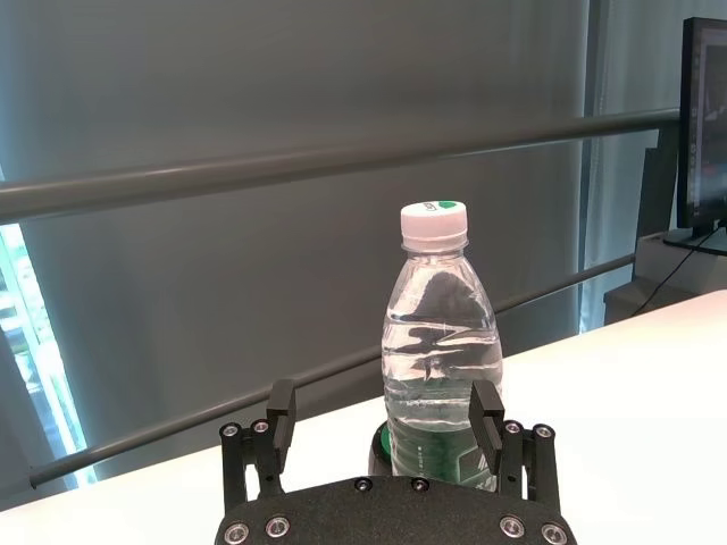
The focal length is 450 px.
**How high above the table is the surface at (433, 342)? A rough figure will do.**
7 inches

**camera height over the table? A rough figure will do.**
11 inches

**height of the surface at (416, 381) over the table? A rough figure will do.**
6 inches

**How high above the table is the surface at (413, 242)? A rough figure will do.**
8 inches

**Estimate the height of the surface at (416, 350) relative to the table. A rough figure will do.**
6 inches

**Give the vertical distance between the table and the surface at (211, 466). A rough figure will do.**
0 inches

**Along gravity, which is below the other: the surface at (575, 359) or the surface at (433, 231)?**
the surface at (575, 359)

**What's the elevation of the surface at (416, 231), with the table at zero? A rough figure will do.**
9 inches

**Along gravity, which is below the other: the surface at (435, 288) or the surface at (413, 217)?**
the surface at (435, 288)

